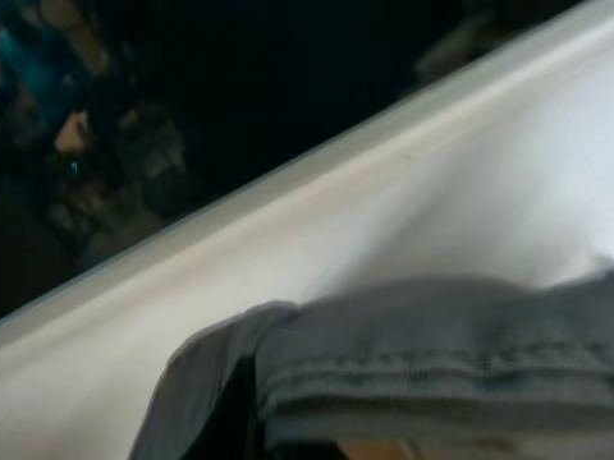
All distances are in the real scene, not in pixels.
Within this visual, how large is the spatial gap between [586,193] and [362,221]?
0.956ft

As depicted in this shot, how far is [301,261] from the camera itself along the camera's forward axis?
0.435m

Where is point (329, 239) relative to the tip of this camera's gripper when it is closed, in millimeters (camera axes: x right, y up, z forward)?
(32, 24, 337)

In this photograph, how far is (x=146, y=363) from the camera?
0.440 m

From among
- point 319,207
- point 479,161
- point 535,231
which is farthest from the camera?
point 535,231

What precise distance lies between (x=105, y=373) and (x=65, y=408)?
0.220 feet

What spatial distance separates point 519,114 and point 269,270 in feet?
0.960

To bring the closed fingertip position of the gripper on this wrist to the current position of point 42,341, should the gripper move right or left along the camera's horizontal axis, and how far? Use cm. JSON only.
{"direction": "left", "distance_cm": 25.1}

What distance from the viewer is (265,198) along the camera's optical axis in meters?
0.399

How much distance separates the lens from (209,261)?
1.309 feet

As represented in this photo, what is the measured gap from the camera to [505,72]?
41.2 centimetres

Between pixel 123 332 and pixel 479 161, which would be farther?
pixel 479 161

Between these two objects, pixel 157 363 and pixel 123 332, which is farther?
pixel 157 363

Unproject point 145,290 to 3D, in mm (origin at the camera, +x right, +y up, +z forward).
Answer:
(-158, -59, 393)

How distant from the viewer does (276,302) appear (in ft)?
1.492

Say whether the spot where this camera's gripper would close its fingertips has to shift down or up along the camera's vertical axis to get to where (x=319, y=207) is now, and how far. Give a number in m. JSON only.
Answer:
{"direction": "up", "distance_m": 0.056}

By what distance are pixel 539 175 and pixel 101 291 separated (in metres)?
0.479

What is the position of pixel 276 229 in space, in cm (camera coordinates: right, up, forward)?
(-3.0, 0.1, 40.5)

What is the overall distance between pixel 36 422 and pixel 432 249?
48.8cm

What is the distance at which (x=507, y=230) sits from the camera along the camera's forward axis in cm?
51.3

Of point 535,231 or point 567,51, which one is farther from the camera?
point 535,231

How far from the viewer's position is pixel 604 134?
479mm

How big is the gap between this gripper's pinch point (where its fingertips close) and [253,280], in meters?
0.337

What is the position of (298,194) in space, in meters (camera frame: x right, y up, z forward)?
(-0.009, 0.034, 0.399)

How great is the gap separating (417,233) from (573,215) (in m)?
0.218

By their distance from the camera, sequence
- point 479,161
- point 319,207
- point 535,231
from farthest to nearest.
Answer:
point 535,231
point 479,161
point 319,207

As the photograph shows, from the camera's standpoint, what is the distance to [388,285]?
19.60 inches
